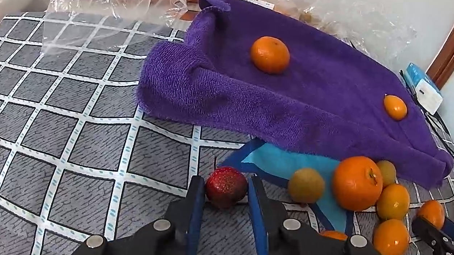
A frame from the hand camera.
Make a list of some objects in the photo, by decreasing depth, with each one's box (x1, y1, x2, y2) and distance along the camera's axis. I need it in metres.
orange fruit: [383, 95, 408, 121]; 0.248 m
orange fruit: [250, 36, 290, 74]; 0.205 m
brownish green round fruit: [377, 160, 396, 187]; 0.158 m
blue cloth: [220, 139, 353, 235]; 0.154 m
orange fruit: [376, 183, 410, 220]; 0.135 m
brownish green round fruit: [287, 168, 325, 204]; 0.132 m
orange fruit: [332, 156, 383, 211]; 0.130 m

